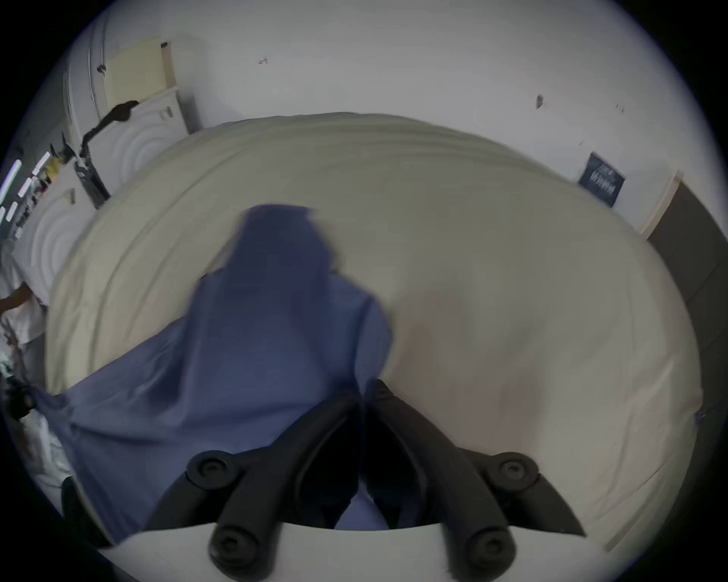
Which is farther out, pixel x=258, y=324 or pixel x=232, y=240?
Answer:
Pixel x=232, y=240 is further.
Does pixel x=258, y=397 appear closer to the camera than pixel x=374, y=129 in this picture? (yes/no)
Answer:
Yes.
i need the depth for pixel x=190, y=351
Answer in metres.
Answer:
Estimated at 0.114 m.
What's the z-distance of pixel x=187, y=331 from the camera? Answer in metres.
Answer:
Its depth is about 0.122 m.
camera to pixel x=440, y=387 distance pls
Answer in metres.
Answer:
0.110 m from the camera.
